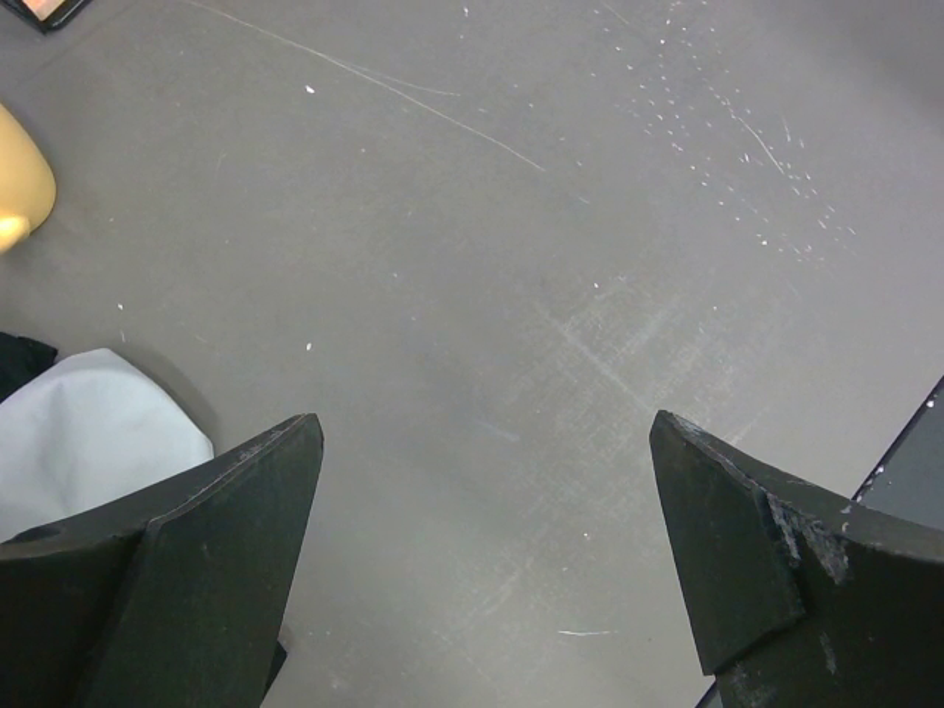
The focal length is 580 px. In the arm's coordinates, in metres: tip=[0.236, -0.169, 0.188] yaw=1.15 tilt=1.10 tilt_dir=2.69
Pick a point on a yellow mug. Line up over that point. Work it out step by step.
Yellow mug: pixel (27, 185)
Going straight down, the gripper lands at: (467, 461)
Gap right in the picture ≈ -0.230 m
Gap up in the picture ≈ 0.138 m
Picture right, in the arm's axes = (cos(yaw), sin(yaw)) = (cos(1.15), sin(1.15)) = (0.408, 0.913)
Picture up, in the arm's axes = (-sin(yaw), cos(yaw)) = (-0.913, 0.408)
Move = gap right × picture right + gap up × picture up = -0.230 × (0.408, 0.913) + 0.138 × (-0.913, 0.408) = (-0.220, -0.154) m
Goal = tip + move = (0.236, -0.169) + (-0.220, -0.154) = (0.016, -0.323) m
Length of the move = √((-0.220)² + (-0.154)²) = 0.269 m
Lined up to begin with (within 0.02 m)? 0.269 ≥ 0.02, so no
